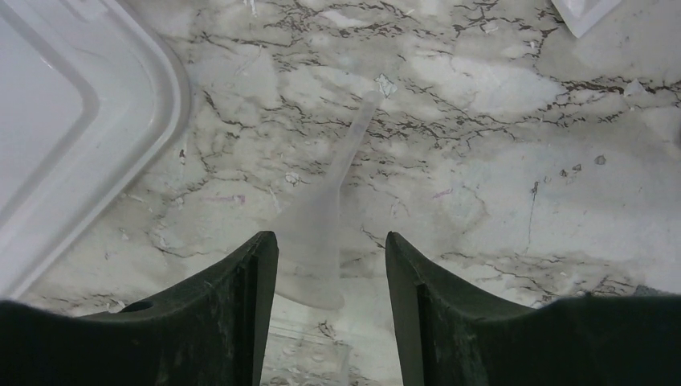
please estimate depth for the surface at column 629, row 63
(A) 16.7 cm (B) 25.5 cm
(A)
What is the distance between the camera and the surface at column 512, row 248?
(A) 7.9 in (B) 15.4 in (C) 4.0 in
(A)
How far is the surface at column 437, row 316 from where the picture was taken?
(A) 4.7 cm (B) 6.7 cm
(B)
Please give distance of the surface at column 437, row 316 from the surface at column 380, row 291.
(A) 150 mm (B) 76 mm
(A)
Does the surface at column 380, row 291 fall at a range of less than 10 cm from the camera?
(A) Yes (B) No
(B)
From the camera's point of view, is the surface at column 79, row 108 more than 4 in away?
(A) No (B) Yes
(B)
